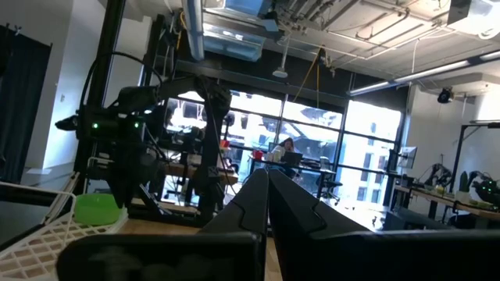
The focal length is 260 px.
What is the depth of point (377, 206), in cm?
463.6
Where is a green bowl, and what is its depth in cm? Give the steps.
Pixel: (98, 211)
Opposite edges: (97, 193), (97, 225)
Span in pixels = 225 - 193 = 32 px
Physical span: about 7.8 cm
Depth = focal length * physical span / span in pixels = 260 * 7.8 / 32 = 63.4 cm
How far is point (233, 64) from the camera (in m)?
4.684
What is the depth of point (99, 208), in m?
0.620
